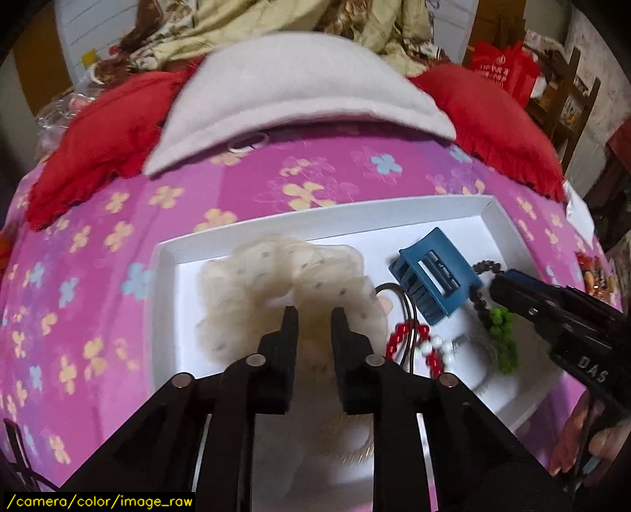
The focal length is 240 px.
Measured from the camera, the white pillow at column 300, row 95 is 9.2 in away.
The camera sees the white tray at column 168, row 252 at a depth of 6.8 in.
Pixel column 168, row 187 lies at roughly 9.4 in from the camera.
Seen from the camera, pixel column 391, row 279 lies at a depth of 7.5 in.
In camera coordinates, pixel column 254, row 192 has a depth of 9.3 in.
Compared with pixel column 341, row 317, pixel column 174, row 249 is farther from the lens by 2.5 in.
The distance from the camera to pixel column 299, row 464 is 4.7 in.
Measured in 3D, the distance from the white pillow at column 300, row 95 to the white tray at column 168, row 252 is 8.6 in.
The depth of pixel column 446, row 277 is 6.4 in.
